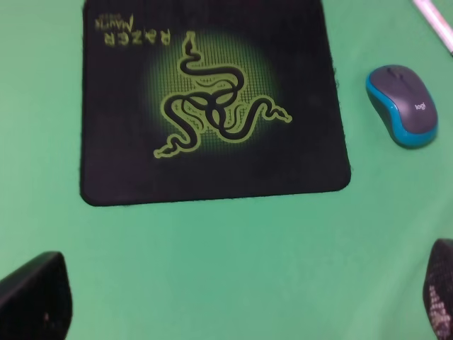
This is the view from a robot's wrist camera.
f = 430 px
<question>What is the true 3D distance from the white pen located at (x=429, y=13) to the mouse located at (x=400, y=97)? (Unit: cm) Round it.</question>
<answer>About 14 centimetres</answer>
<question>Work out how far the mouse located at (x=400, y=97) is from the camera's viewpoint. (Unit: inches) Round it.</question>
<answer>About 18 inches</answer>
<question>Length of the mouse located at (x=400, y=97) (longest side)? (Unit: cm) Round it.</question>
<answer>About 10 centimetres</answer>
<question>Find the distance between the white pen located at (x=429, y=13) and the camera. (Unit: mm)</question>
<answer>About 513 millimetres</answer>
